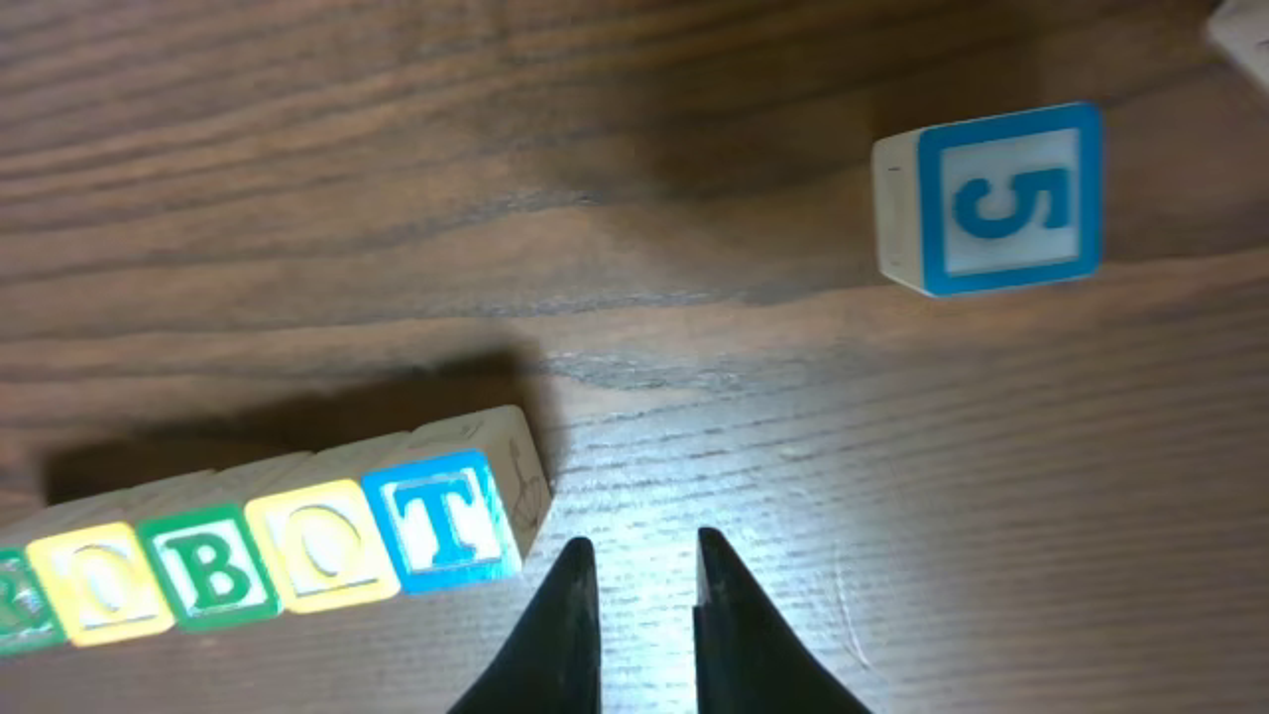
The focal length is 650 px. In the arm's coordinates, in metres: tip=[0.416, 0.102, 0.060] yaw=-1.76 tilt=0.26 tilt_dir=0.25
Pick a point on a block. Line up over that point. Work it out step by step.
Block: pixel (984, 181)
Where the gripper would land: (660, 440)
Gap right in the image ≈ 0.058 m
Gap up in the image ≈ 0.060 m
Image right, in the arm's axes = (cos(yaw), sin(yaw)) = (cos(-1.76), sin(-1.76)) = (-0.188, -0.982)
Image up, in the arm's axes = (-sin(yaw), cos(yaw)) = (0.982, -0.188)
Move = gap right × image right + gap up × image up = 0.058 × (-0.188, -0.982) + 0.060 × (0.982, -0.188) = (0.048, -0.068) m
Goal = tip + move = (0.416, 0.102) + (0.048, -0.068) = (0.464, 0.034) m
Distance to move = √(0.048² + (-0.068)²) = 0.083 m
Lined up before moving (within 0.02 m)? 0.083 ≥ 0.02, so no
